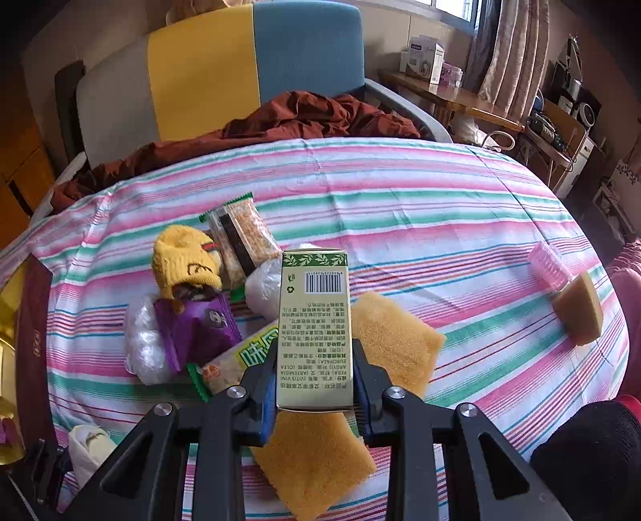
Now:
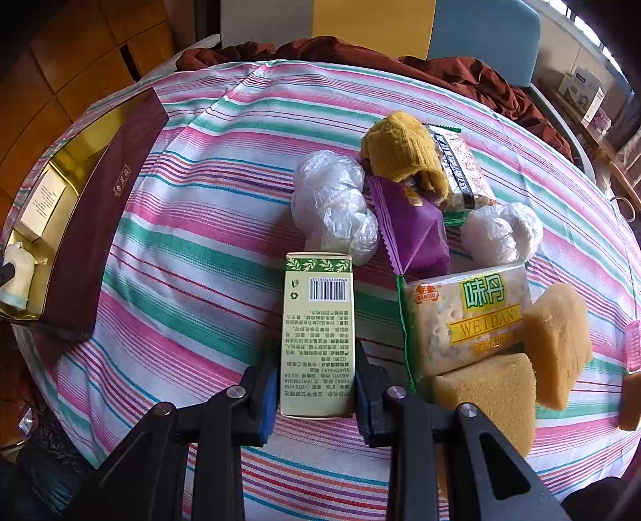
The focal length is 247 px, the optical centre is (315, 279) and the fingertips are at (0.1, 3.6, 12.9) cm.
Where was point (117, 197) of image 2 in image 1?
[38, 357]
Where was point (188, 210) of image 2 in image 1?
[80, 357]
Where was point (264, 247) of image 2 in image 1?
[125, 372]
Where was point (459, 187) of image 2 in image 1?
[239, 261]
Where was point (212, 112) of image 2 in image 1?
[77, 262]
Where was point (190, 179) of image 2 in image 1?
[76, 331]
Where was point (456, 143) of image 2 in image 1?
[241, 214]
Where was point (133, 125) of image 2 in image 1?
[32, 287]
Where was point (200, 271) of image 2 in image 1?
[99, 399]
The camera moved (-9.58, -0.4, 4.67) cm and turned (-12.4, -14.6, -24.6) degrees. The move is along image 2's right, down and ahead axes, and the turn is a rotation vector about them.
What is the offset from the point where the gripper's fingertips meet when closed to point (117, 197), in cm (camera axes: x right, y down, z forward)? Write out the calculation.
Match in image 1: (38, 357)
Lens distortion: too large to triangulate
Depth by eye ≈ 15.6 cm
Right of the camera ≈ -17.4 cm
Down from the camera ≈ -7.2 cm
From the fingertips = (right, down, depth) - fingertips = (-17.4, -7.2, 15.6) - (0.1, 3.6, 12.9) = (-17.5, -10.8, 2.7) cm
If I closed now, would that point be between the fingertips? no
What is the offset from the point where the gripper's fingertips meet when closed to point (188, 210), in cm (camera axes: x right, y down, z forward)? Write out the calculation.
Match in image 1: (80, 357)
Lens distortion: significant, but it mostly cancels in the depth
Corrected for the turn = (80, 357) rotated by (12.4, 14.6, 24.6) degrees = (179, 221)
Shift in y = 221 - 210 = 11 px
Pixels from centre = 221 - 279 = -58 px
Depth = (focal length × move down - pixels from centre × move ahead) / shift = (247 × (-0.4) - (-58) × 4.67) / 11 = (-98.8 - (-270.86)) / 11 = 172.06 / 11 = 15.6 cm
Right of the camera ≈ -9.2 cm
Down from the camera ≈ -5.0 cm
From the fingertips = (right, down, depth) - fingertips = (-9.2, -5.0, 15.6) - (0.1, 3.6, 12.9) = (-9.3, -8.6, 2.7) cm
If I closed now, would that point be between the fingertips? no
